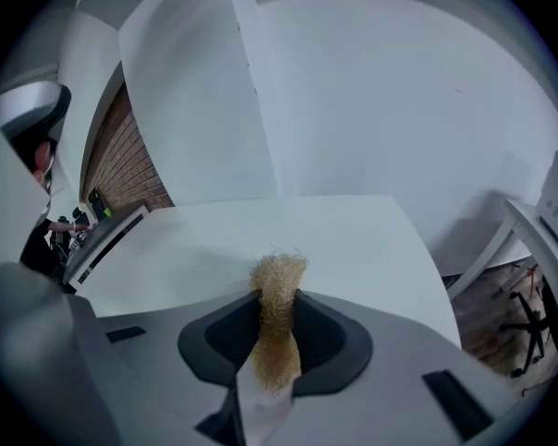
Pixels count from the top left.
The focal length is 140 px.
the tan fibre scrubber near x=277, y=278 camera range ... 10cm.
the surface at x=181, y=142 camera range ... 27cm.
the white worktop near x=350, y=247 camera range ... 18cm.
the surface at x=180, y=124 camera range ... 24cm.
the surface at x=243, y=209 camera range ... 31cm.
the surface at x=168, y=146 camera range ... 29cm.
